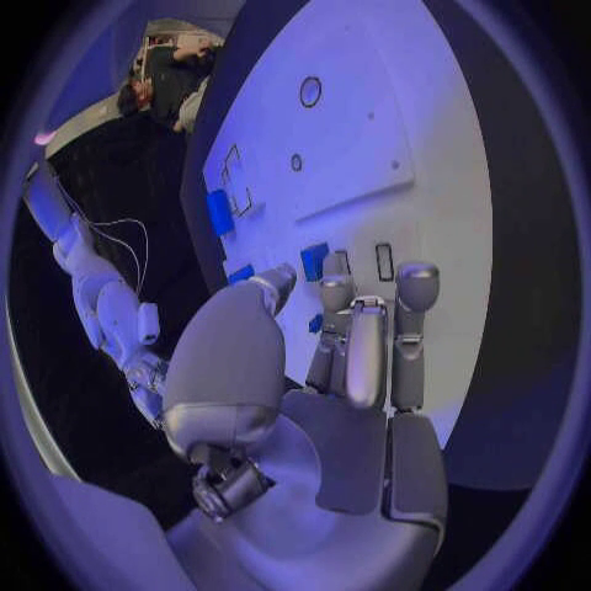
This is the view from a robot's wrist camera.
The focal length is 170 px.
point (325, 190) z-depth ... 12.1 centimeters
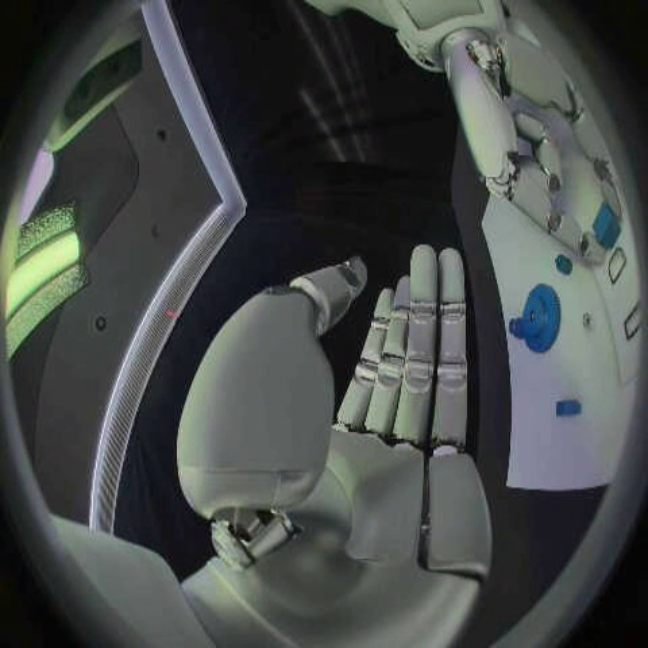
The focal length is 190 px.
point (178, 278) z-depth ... 97.2 centimeters
